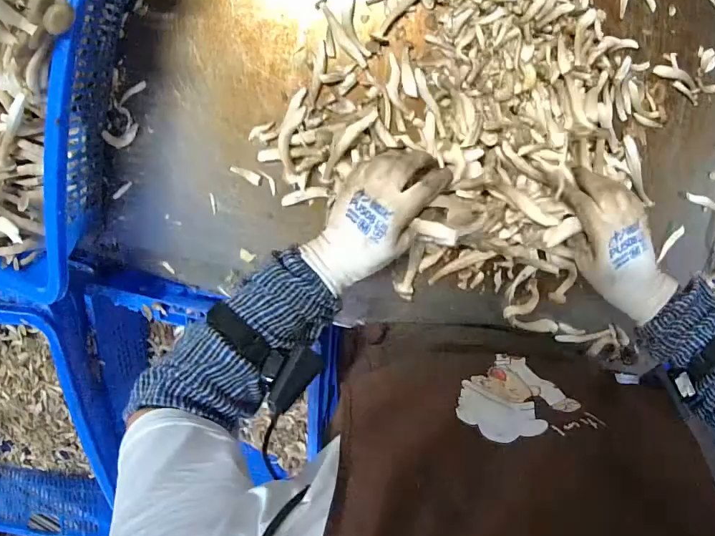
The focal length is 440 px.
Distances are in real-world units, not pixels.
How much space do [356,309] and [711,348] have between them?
446 mm

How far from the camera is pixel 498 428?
0.295 metres

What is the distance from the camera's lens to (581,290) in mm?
545

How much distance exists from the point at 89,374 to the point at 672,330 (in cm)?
80.9

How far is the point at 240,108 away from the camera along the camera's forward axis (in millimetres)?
502

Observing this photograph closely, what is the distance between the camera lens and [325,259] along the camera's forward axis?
441 mm

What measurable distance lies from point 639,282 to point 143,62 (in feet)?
2.157

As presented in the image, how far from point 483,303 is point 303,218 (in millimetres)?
254

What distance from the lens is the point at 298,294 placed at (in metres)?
0.419

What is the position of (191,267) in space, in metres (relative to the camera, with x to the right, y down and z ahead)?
(-0.233, 0.001, 0.581)

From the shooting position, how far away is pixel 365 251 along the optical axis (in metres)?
0.429

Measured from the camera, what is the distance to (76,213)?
18.70 inches

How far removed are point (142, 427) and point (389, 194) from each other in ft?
1.006

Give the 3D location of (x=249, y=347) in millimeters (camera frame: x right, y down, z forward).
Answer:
(-102, 74, 398)

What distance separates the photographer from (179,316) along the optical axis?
58.5 cm

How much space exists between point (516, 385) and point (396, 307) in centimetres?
24.5

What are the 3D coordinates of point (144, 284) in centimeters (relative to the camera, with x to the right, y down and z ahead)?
(-34.6, 3.0, 64.8)

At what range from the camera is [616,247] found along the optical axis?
0.376 meters
